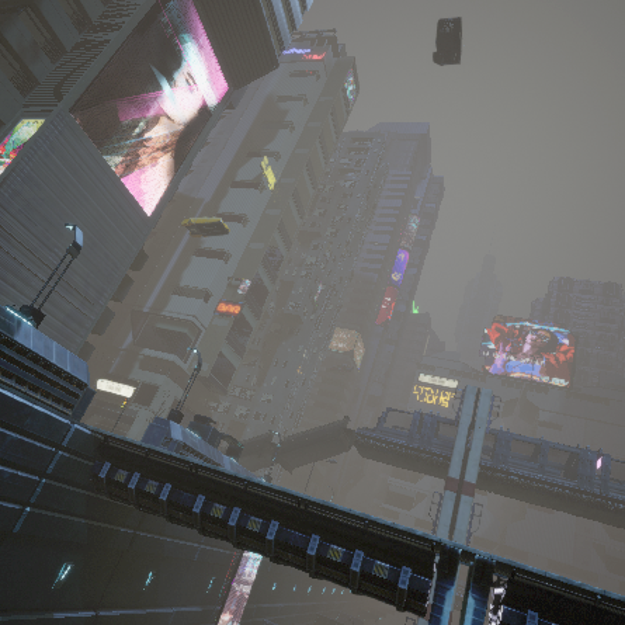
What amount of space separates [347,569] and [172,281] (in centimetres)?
4913

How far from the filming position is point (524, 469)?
34.3 metres

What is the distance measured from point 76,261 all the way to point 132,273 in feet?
109

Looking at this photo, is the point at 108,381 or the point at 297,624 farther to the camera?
the point at 108,381

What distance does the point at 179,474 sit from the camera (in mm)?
14546

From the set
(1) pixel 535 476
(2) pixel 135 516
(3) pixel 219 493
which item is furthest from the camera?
(1) pixel 535 476

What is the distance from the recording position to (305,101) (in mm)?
71671

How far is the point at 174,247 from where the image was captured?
59.6 metres

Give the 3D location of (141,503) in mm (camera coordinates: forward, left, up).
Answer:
(15094, 5954, -6677)

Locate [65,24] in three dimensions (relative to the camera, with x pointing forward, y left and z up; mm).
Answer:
(28365, 14705, 16922)

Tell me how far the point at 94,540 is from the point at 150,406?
106 ft

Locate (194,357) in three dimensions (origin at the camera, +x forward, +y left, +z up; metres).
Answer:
(52.96, 13.99, -5.55)

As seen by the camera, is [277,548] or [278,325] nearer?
[277,548]

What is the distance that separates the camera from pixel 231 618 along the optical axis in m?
27.9

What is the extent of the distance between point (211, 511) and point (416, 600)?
6.62 meters

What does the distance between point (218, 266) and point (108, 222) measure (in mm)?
26791

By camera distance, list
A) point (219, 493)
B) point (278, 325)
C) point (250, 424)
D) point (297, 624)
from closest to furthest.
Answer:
1. point (219, 493)
2. point (297, 624)
3. point (250, 424)
4. point (278, 325)

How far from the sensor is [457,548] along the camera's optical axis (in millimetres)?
11662

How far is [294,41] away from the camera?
79942mm

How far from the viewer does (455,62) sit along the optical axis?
38.4 metres

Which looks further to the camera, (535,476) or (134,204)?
(535,476)

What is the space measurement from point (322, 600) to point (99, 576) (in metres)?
41.2

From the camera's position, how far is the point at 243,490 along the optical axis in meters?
13.7
